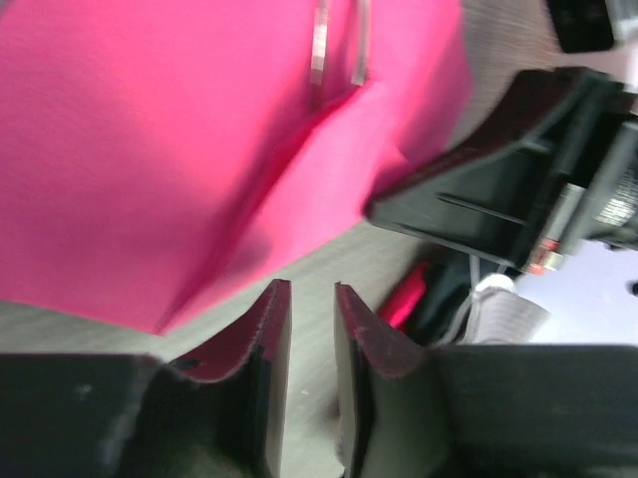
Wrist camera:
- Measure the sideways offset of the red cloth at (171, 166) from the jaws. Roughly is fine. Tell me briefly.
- Roughly 4cm to the left for the red cloth at (171, 166).
